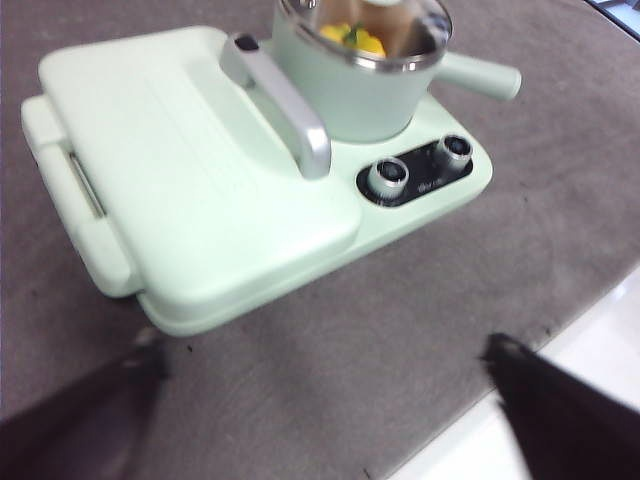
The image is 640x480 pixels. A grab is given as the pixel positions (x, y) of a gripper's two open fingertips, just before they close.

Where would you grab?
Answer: [[235, 121], [334, 131]]

